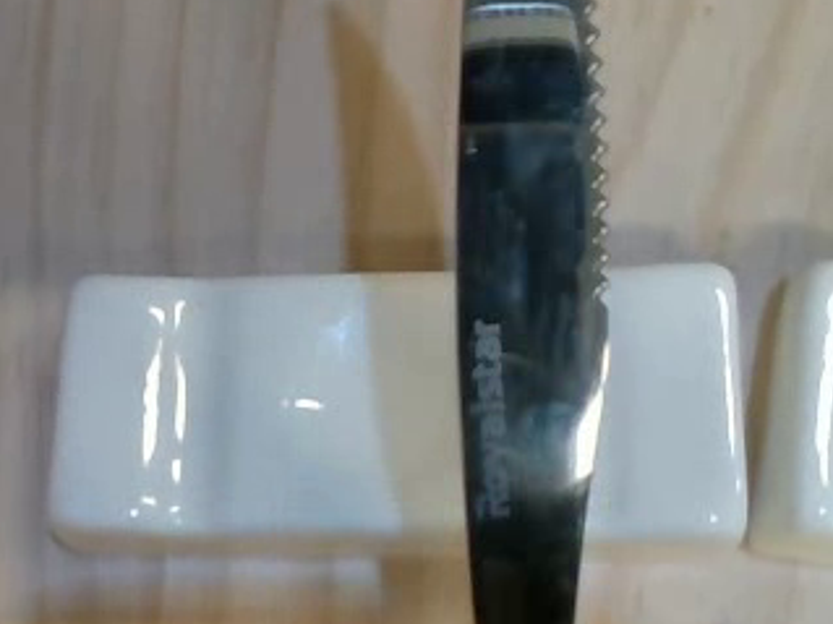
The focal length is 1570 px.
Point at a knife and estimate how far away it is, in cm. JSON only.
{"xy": [528, 171], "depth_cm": 16.4}
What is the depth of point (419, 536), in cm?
24.2
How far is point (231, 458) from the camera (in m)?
0.244
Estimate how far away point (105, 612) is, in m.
0.264
